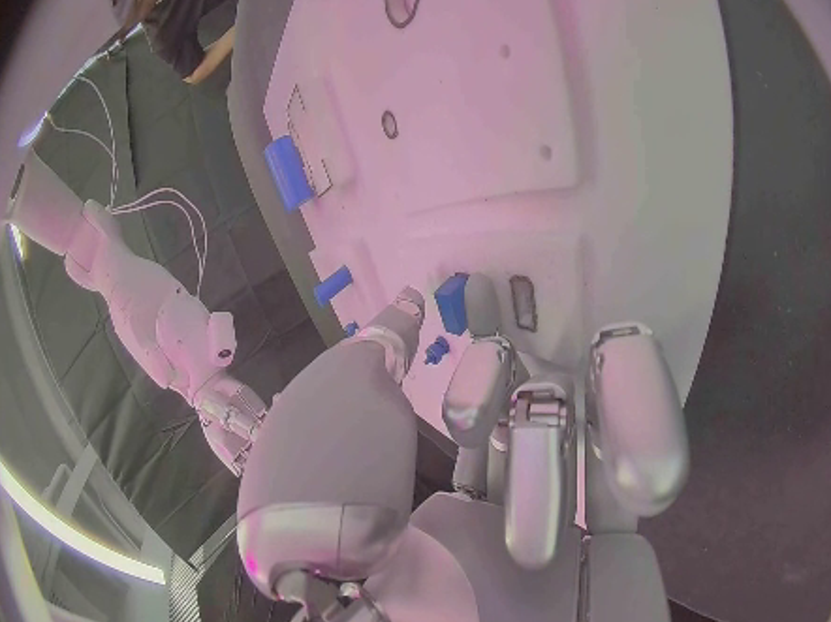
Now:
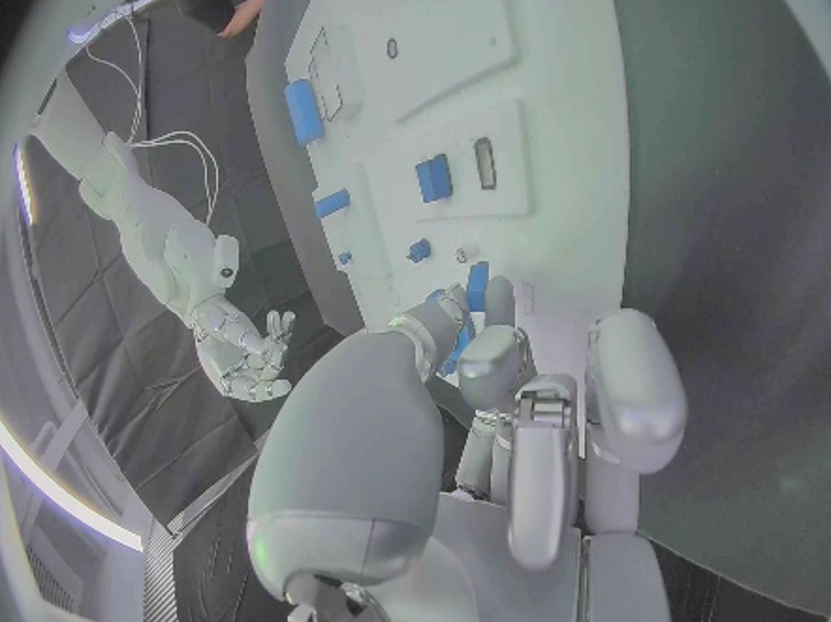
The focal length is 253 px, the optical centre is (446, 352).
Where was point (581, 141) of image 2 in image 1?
[650, 306]
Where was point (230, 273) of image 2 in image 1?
[228, 353]
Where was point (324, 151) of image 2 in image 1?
[318, 216]
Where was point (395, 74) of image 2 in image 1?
[397, 158]
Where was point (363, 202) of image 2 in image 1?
[368, 284]
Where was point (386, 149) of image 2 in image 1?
[391, 237]
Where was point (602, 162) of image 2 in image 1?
[670, 333]
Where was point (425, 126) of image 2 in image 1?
[441, 228]
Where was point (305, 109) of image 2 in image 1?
[291, 173]
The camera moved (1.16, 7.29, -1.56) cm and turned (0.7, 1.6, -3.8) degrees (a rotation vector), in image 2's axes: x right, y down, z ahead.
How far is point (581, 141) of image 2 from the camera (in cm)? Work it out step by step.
Match in image 1: (650, 306)
Lens distortion: too large to triangulate
Estimated depth ≈ 9.6 cm
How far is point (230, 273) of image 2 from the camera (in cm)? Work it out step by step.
Match in image 1: (228, 353)
Lens distortion: too large to triangulate
Estimated depth ≈ 25.7 cm
